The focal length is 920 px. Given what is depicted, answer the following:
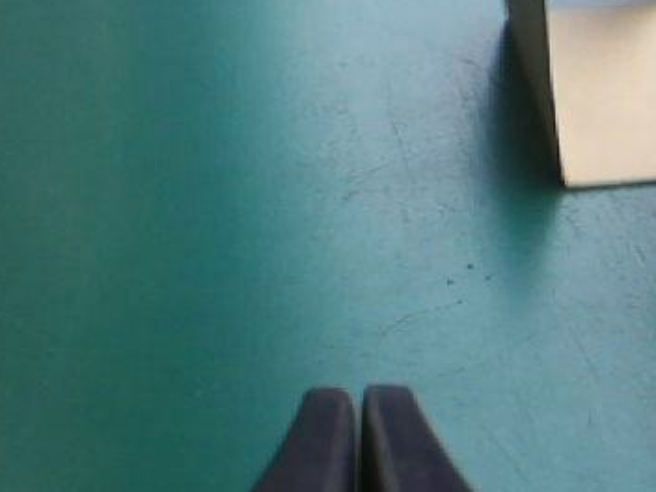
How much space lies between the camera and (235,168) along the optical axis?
1.570ft

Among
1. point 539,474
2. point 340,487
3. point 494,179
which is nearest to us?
point 340,487

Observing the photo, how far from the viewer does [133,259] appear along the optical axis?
1.413 feet

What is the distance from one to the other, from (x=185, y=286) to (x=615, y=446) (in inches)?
7.64

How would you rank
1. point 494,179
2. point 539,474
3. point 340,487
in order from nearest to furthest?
point 340,487
point 539,474
point 494,179

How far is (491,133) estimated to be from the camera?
0.480m

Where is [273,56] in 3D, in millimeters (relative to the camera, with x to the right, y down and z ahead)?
(-34, -117, 568)

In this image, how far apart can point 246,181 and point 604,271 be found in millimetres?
183

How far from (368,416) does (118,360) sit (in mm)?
290

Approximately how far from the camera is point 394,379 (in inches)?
14.08

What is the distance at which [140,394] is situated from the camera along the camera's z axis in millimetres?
367

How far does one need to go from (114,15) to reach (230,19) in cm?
8.3

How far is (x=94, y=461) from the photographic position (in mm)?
345

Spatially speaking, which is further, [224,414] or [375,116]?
[375,116]

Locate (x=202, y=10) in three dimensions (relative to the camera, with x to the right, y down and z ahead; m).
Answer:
(-0.086, -0.162, 0.629)

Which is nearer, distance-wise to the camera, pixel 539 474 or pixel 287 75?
pixel 539 474

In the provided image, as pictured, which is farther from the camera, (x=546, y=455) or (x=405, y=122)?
(x=405, y=122)

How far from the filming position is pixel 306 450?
98 mm

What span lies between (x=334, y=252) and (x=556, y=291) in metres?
0.100

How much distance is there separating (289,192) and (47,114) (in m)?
0.173

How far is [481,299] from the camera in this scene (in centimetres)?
38.6

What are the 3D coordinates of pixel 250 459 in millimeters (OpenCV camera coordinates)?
(-28, 77, 338)

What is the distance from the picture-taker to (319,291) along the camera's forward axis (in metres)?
0.400
